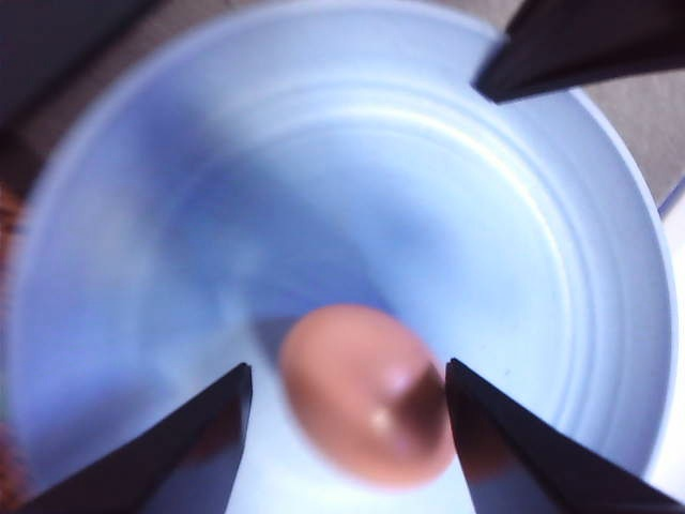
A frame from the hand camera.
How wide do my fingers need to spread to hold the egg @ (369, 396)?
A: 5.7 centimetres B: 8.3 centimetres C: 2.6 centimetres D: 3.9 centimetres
D
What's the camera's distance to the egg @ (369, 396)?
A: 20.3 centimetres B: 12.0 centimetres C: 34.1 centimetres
B
